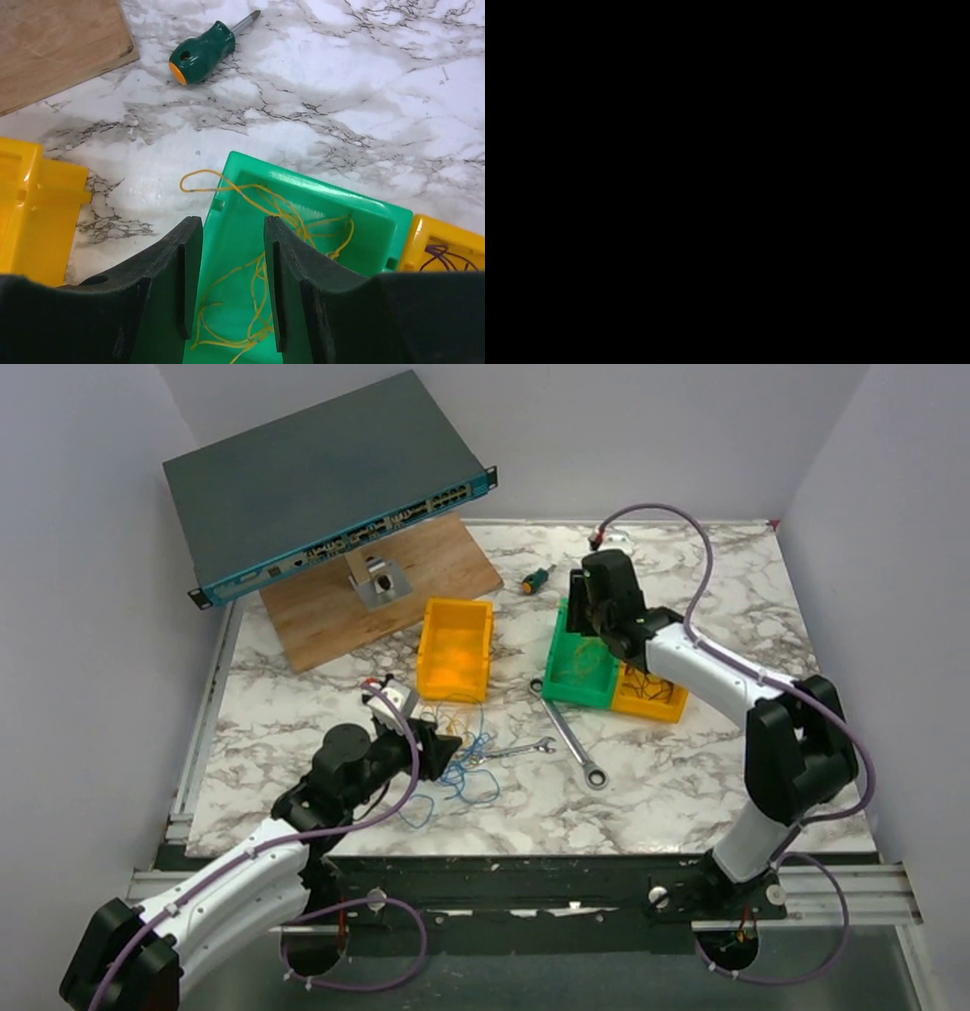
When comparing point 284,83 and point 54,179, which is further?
point 284,83

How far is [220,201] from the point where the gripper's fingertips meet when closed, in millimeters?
37

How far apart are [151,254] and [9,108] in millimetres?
271

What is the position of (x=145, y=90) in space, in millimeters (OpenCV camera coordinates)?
(-91, -86, 273)

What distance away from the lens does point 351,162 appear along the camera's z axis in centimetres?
26.3

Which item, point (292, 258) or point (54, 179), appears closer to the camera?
point (292, 258)

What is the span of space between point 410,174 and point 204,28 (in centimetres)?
22.9

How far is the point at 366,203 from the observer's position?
183mm

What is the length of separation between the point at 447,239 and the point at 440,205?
0.10 m

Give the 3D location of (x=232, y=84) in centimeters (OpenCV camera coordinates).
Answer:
(-1.0, -9.0, 27.1)

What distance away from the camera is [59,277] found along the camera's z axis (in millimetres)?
254

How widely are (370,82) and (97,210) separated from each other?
0.27 meters

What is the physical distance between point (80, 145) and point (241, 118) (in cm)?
15.0

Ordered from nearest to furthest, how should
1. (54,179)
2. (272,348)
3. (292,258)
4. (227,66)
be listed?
(292,258)
(54,179)
(272,348)
(227,66)

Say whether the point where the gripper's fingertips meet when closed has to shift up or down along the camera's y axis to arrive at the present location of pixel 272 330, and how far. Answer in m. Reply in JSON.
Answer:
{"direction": "down", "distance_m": 0.105}

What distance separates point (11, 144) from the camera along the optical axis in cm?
19.2

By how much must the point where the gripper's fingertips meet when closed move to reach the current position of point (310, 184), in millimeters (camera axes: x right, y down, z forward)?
(47, -19, 36)

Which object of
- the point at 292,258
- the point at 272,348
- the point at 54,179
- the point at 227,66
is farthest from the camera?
the point at 227,66

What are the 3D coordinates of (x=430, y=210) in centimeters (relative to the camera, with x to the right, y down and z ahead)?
(16.2, 2.4, 25.7)

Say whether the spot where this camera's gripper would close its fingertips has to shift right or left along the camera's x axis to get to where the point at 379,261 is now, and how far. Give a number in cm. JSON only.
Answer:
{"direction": "right", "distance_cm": 9.0}

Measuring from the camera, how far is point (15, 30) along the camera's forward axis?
10.54 inches

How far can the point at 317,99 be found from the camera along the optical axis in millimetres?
267

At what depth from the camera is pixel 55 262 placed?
24.3 centimetres

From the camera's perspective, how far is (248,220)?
259 millimetres

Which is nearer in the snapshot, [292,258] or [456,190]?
[292,258]

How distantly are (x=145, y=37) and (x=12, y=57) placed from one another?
120 millimetres

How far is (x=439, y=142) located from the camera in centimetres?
26.1
